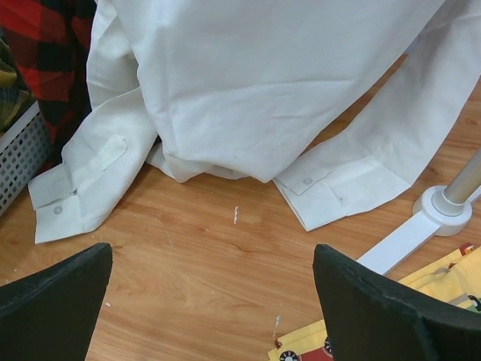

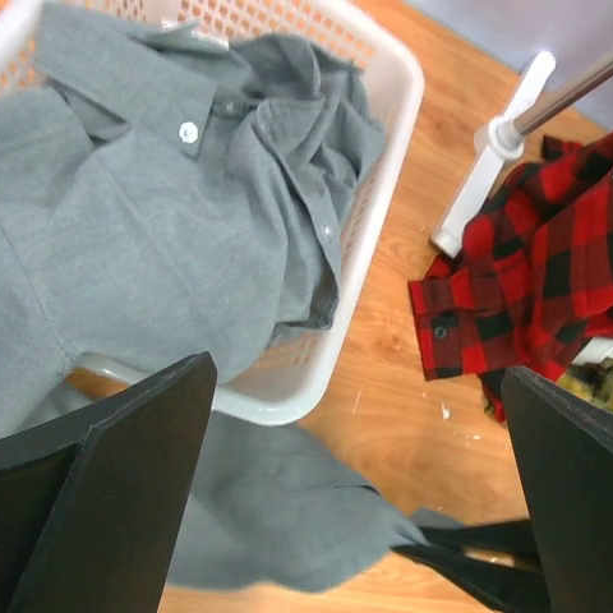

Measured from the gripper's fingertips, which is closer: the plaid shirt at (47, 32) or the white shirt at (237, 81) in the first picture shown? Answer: the white shirt
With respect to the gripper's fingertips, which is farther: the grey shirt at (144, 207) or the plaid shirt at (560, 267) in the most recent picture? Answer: the plaid shirt
